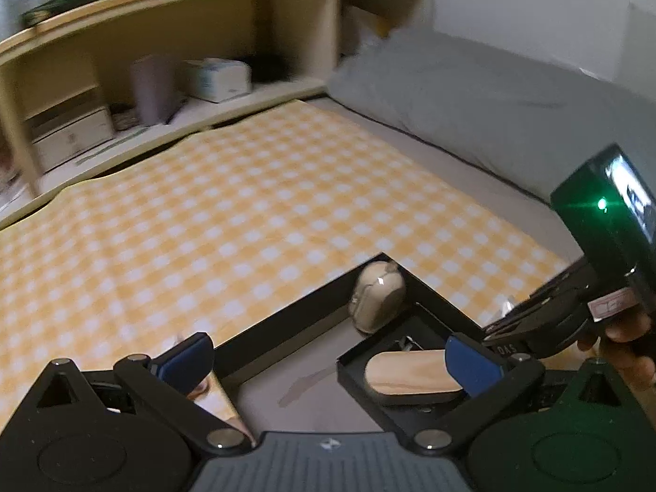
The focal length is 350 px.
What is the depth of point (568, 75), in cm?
55.8
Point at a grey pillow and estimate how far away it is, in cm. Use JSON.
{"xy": [495, 99], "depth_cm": 57.2}
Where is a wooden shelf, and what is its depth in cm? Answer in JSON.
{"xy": [189, 52], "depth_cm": 72.8}
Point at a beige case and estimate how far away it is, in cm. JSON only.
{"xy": [377, 301], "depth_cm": 31.4}
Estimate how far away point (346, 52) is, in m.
0.854
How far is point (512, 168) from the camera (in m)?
0.558
